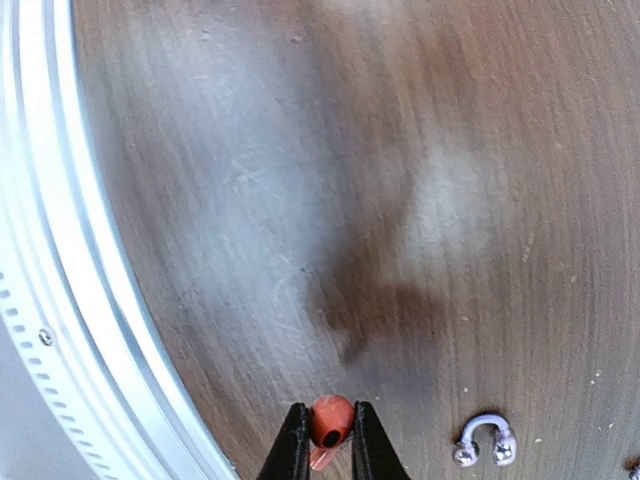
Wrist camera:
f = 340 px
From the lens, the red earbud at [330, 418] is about 8.3cm away.
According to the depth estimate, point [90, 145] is 11.3cm from the camera.
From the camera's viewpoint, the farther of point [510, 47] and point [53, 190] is point [53, 190].
